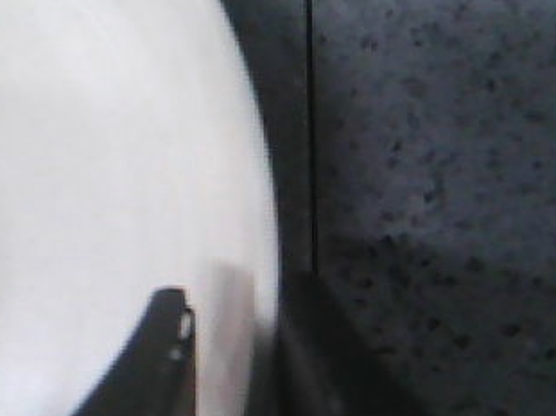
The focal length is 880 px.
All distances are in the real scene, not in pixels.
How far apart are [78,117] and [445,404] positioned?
0.071 m

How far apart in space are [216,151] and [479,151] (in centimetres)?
4.1

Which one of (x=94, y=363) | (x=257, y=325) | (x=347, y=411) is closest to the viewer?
(x=347, y=411)

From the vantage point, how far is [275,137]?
14.4 centimetres

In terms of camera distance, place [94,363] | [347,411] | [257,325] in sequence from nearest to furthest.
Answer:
[347,411]
[257,325]
[94,363]

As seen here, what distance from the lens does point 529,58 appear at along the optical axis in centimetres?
13.8

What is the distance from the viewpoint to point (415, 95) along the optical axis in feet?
0.462

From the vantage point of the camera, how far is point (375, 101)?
0.142 metres

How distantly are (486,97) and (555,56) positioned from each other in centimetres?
1.2

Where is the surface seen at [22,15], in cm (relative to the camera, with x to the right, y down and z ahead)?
(-4.3, -3.2, 14.3)

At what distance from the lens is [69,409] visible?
0.133 m

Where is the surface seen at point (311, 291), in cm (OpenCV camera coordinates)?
(0.4, 1.0, 11.1)

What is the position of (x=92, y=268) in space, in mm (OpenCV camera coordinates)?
(-28, 9, 135)

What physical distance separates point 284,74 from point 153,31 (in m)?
0.024

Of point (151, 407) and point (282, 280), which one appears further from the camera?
point (282, 280)

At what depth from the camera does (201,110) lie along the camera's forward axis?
12.9cm

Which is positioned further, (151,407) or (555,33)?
(555,33)

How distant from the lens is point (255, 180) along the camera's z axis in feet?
0.390

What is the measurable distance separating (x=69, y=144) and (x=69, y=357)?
0.108 feet

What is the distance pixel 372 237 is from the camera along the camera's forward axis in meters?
0.138

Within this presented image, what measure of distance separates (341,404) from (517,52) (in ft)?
0.247

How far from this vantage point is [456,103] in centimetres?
13.9
